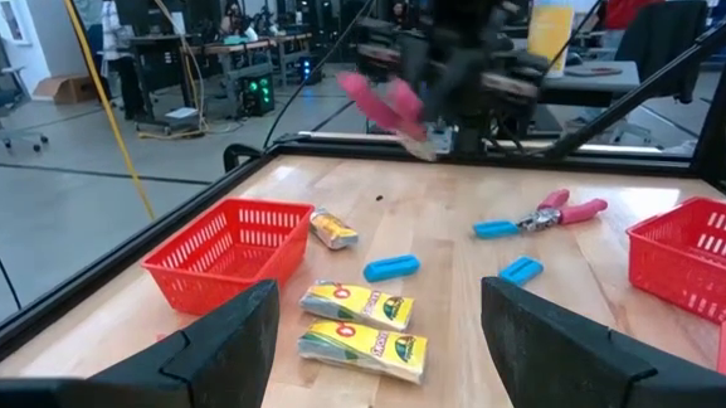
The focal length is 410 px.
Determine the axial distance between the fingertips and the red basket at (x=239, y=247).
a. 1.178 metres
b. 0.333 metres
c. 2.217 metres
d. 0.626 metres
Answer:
b
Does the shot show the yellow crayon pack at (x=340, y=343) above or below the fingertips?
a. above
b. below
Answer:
b
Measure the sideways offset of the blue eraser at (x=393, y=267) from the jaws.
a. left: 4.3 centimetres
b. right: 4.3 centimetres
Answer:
b
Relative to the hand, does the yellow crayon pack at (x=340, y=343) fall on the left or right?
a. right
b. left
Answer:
b
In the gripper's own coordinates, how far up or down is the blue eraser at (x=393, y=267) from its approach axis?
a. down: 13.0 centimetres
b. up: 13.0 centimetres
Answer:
a
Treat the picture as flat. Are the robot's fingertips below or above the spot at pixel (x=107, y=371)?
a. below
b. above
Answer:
b
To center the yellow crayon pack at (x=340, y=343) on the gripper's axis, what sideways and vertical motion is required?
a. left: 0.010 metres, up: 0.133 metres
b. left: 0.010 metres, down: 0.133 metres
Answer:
b
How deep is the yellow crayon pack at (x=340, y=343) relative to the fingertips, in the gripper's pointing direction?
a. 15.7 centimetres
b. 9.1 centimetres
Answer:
a
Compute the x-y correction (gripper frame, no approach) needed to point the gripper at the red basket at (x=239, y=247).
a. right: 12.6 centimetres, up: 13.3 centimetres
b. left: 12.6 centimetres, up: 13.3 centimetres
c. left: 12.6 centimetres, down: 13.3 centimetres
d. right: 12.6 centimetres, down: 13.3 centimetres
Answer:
c
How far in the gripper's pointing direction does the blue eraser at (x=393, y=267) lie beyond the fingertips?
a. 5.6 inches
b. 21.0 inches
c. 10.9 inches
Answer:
c
